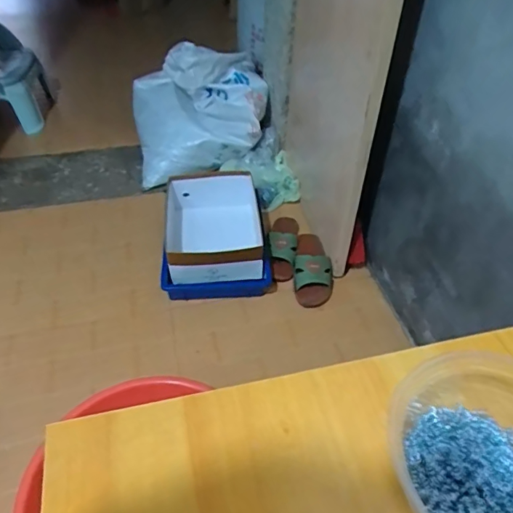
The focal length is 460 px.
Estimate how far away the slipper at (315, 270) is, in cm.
111.4
